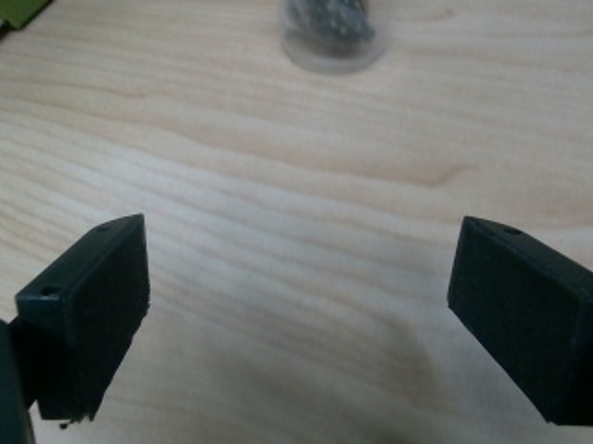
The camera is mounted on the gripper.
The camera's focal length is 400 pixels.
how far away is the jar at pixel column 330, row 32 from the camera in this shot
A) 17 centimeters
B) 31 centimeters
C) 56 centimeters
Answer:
A
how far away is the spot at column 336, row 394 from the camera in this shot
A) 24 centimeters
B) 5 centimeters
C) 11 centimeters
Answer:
C
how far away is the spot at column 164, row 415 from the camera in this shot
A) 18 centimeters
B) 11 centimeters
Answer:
B
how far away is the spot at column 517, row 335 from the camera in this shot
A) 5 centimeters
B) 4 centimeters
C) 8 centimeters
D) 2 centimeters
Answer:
C
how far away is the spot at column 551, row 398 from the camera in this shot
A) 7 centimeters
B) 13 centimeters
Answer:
A
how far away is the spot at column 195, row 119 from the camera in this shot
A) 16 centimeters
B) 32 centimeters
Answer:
A
